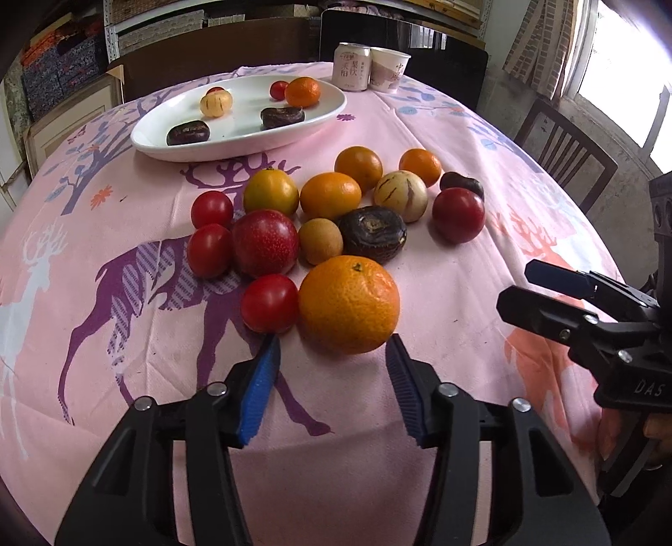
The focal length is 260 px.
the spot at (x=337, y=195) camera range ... 15.5 cm.
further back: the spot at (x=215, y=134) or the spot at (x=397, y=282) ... The spot at (x=215, y=134).
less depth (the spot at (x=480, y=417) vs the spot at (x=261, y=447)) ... The spot at (x=480, y=417).
